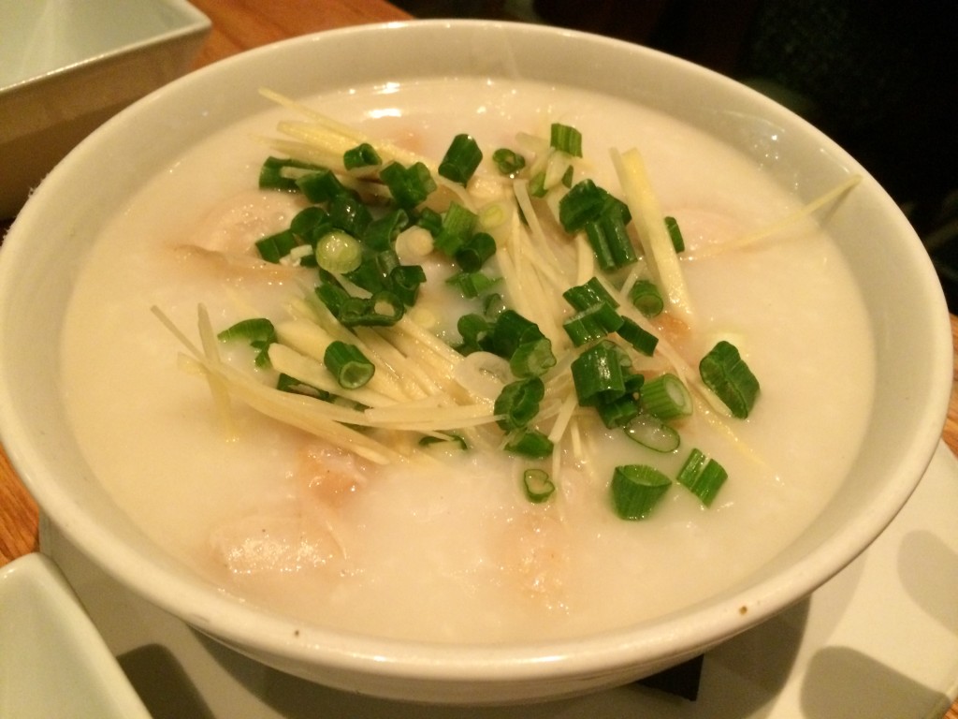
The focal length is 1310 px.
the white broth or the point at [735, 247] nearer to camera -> white broth
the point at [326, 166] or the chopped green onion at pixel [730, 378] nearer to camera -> chopped green onion at pixel [730, 378]
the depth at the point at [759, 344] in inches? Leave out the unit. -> 10.6
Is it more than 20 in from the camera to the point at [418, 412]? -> Nope.
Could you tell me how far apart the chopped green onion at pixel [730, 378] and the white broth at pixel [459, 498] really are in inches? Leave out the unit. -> 2.3
